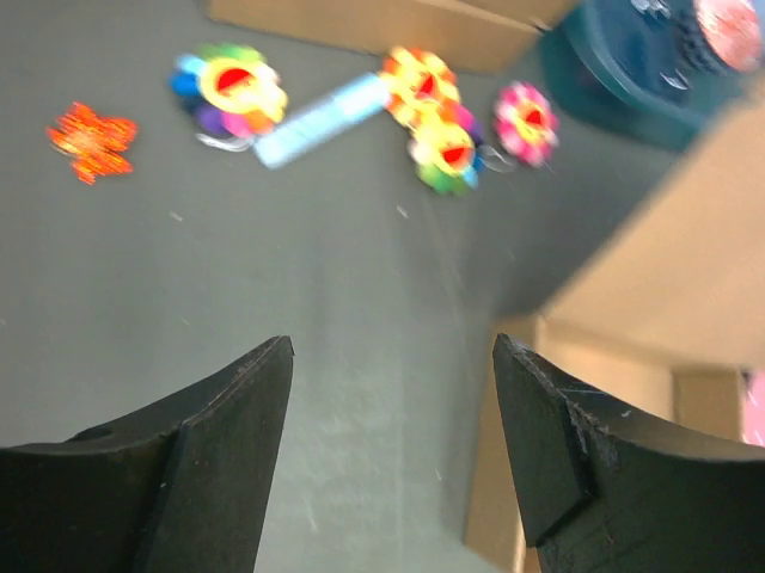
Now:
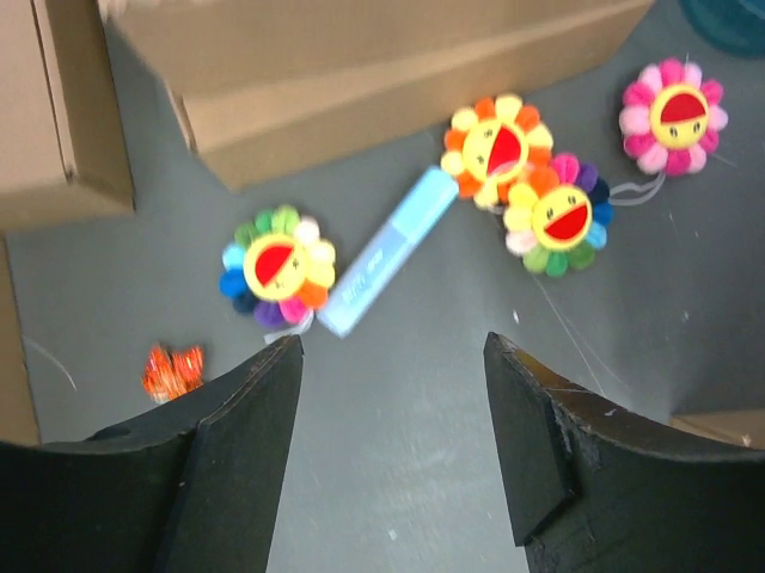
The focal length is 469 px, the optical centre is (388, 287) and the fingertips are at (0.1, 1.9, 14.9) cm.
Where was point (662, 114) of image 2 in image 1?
[523, 116]
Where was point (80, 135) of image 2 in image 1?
out of view
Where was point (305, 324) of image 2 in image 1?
[242, 145]
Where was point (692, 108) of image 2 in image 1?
[540, 122]
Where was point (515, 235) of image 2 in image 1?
[421, 147]
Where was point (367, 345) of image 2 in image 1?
[289, 186]
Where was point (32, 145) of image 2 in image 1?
out of view
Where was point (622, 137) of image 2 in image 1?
[497, 122]
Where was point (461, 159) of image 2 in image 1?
[395, 81]
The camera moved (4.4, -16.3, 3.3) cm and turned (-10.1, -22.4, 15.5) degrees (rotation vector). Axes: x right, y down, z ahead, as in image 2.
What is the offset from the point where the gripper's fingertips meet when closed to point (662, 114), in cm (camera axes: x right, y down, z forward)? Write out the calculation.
In image 1: (523, 116)
Lens distortion: small
Corrected for the turn = (523, 116) rotated by (10.1, 22.4, -15.5) degrees = (700, -106)
Parallax in y = -106 − 114 = -220 px
Pixels from centre = -106 − 287 = -393 px
Depth = (focal length × move down − pixels from centre × move ahead) ÷ parallax = (469 × (-16.3) − (-393) × 3.3) ÷ (-220) = (-7644.7 − (-1296.9)) ÷ (-220) = -6347.8 ÷ (-220) = 28.9 cm
Right of the camera ≈ 17.2 cm
Down from the camera ≈ -10.8 cm
Offset = (right, down, depth) − fingertips = (17.2, -10.8, 28.9) − (0.1, 1.9, 14.9) = (17.1, -12.7, 14.0) cm
Between the fingers? no
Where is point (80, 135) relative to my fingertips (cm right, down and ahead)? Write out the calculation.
In image 1: out of view, so can't triangulate
Depth by eye ≈ 24.1 cm
Right of the camera ≈ -16.1 cm
Down from the camera ≈ -7.9 cm
Offset = (right, down, depth) − fingertips = (-16.1, -7.9, 24.1) − (0.1, 1.9, 14.9) = (-16.2, -9.8, 9.2) cm
Between the fingers? no
